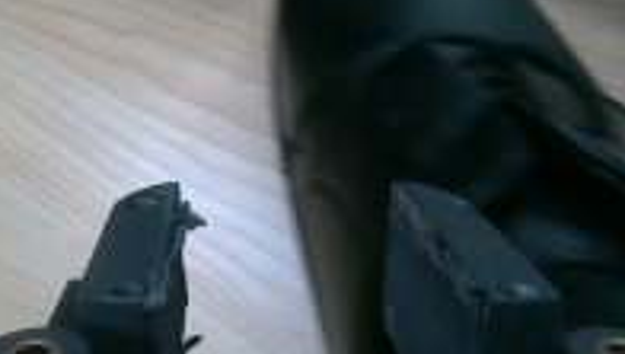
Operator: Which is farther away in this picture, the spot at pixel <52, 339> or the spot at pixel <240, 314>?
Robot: spot at pixel <240, 314>
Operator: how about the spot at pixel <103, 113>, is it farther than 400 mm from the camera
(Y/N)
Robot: N
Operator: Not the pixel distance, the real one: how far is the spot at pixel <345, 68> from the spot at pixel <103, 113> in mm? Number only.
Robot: 126
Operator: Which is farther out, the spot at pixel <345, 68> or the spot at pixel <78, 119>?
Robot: spot at pixel <78, 119>
